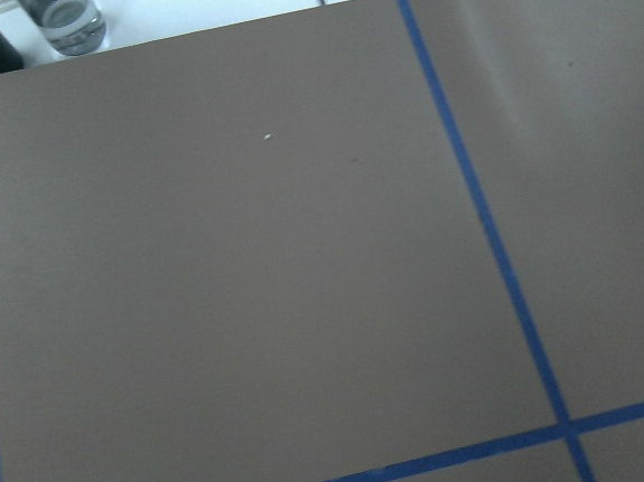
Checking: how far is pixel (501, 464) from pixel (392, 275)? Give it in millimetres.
I'd say 150mm.

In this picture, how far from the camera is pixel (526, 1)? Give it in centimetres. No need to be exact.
About 47cm from the camera.

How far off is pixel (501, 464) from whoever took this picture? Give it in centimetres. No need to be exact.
The depth is 35cm.

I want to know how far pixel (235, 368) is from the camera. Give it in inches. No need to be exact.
15in from the camera.

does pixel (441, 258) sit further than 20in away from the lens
No

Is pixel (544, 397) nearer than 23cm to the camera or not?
No

